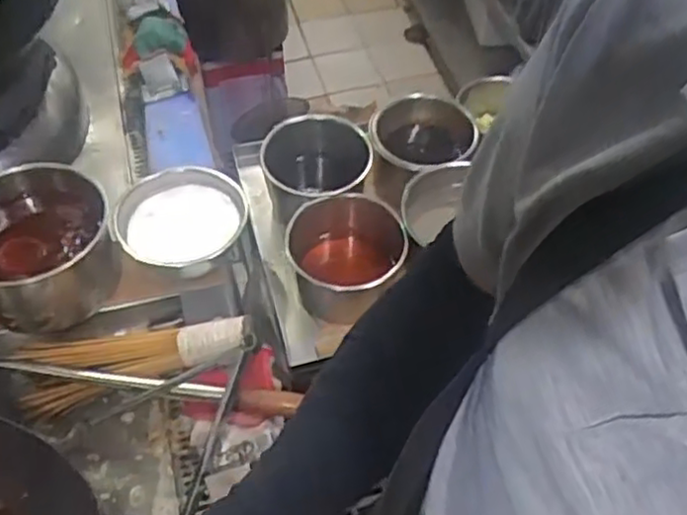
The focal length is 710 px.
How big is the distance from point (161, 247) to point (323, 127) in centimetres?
28.3

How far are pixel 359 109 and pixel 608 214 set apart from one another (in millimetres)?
1941

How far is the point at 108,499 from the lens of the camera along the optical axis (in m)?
0.842

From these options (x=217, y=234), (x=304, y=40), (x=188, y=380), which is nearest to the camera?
(x=188, y=380)

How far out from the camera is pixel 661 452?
10.17 inches

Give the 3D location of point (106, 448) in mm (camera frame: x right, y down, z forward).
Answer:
(-301, 242, 897)

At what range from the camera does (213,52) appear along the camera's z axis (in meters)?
1.751

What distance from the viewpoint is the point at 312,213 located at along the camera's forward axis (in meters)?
0.932

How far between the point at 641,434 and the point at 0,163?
100.6cm

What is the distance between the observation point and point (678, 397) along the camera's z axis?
25.0 centimetres

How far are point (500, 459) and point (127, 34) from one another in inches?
43.10

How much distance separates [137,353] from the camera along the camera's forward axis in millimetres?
837

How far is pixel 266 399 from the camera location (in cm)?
81.9

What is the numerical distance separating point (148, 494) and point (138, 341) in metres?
0.185

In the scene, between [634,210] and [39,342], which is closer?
[634,210]

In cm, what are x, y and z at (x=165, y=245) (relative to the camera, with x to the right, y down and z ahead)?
(-24.4, -1.6, 96.7)

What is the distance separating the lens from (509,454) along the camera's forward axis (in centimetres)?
34.4

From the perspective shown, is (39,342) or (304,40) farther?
(304,40)

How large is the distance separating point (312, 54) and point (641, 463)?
2.021 metres

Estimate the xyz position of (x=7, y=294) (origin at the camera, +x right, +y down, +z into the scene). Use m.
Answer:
(-0.394, 0.043, 0.828)

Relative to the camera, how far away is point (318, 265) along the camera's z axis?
1009 millimetres

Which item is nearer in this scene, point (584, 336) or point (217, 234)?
point (584, 336)

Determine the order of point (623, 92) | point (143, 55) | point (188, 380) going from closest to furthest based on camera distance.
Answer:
1. point (623, 92)
2. point (188, 380)
3. point (143, 55)
